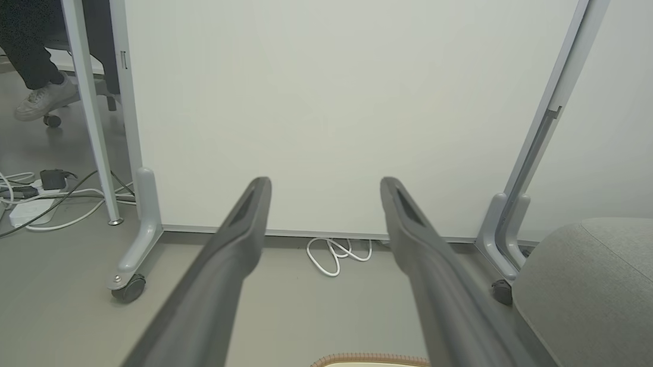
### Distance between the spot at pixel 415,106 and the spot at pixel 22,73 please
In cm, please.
175.5 cm.

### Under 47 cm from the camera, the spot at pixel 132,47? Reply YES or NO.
NO.

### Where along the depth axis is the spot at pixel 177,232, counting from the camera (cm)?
89.4 cm.

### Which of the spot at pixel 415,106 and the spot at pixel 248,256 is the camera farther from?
The spot at pixel 415,106.

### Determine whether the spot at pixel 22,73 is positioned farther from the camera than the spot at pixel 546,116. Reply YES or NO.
YES.

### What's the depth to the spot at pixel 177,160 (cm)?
71.4 cm.

